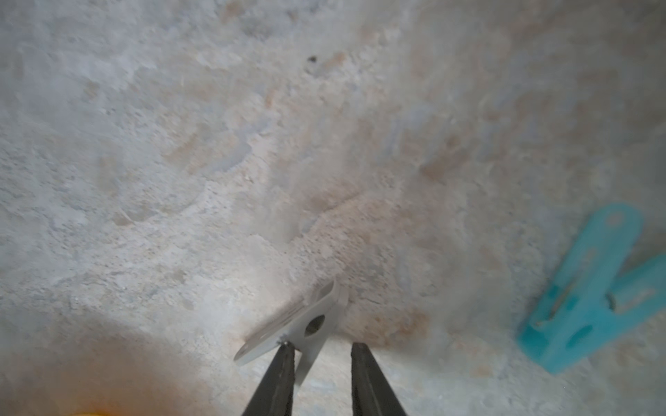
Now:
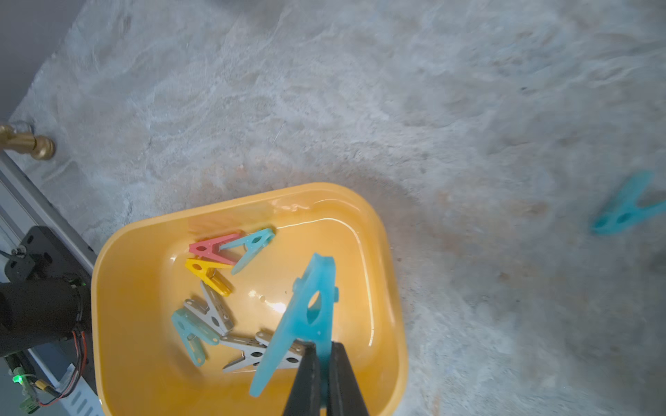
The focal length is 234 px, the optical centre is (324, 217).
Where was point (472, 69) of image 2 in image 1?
[189, 42]
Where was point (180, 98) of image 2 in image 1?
out of view
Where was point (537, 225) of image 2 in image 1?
[415, 356]
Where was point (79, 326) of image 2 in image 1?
out of view
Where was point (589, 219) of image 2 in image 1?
[509, 325]
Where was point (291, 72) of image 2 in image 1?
out of view
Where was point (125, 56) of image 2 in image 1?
out of view
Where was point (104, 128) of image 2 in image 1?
out of view
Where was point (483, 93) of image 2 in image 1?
[233, 99]
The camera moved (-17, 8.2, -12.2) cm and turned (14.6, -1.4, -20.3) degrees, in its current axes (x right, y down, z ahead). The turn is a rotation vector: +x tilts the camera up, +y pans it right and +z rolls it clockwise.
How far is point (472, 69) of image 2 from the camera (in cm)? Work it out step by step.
In image 1: (189, 42)
Lens distortion: small, but non-square pixels can throw off triangulation
Depth by eye ≈ 22.4 cm
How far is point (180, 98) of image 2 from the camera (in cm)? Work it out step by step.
In image 1: out of view, so can't triangulate
Depth by eye ≈ 28.0 cm
